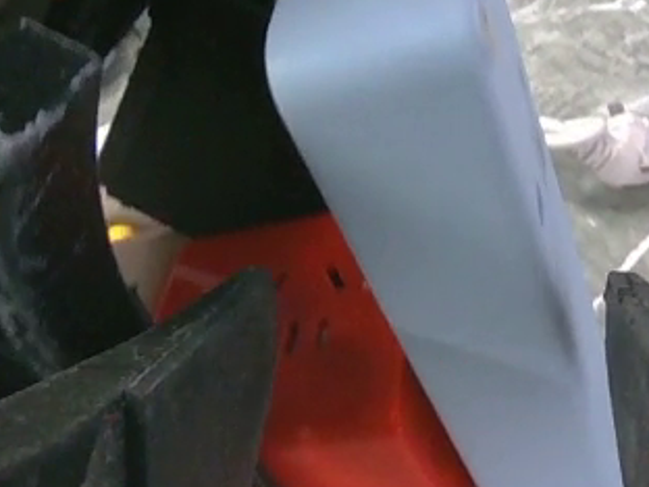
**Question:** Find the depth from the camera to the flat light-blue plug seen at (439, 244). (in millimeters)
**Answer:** 125 mm or so.

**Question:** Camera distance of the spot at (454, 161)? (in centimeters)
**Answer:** That's 11.5 cm.

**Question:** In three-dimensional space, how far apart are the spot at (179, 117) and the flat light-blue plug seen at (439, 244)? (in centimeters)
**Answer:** Best guess: 8.0 cm.

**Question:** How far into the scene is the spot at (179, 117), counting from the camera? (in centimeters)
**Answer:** Depth: 18.6 cm.

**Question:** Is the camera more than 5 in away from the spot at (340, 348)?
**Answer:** Yes.

